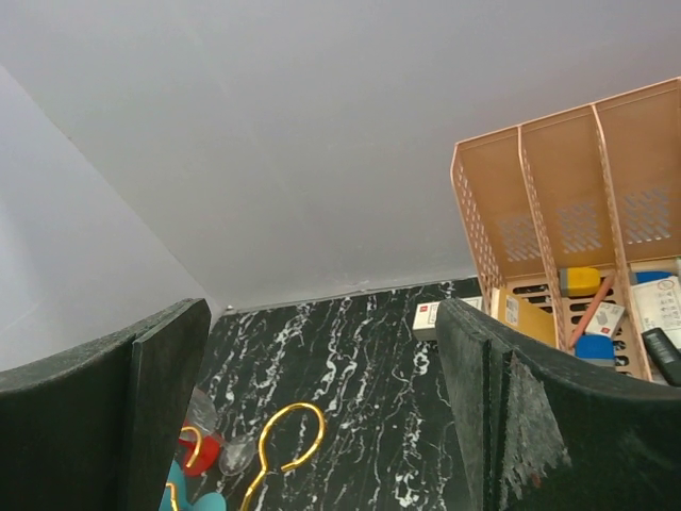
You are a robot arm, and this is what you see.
Q1. How far is point (324,257) from where the picture was taken?
A1. 87.0 cm

Q2. Report the depth difference of point (221,359) with respect to point (472,448).
A2. 80.1 cm

Q3. the depth at point (346,163)?
A3. 71.2 cm

Q4. What is the depth value of point (547,300)?
A4. 63.0 cm

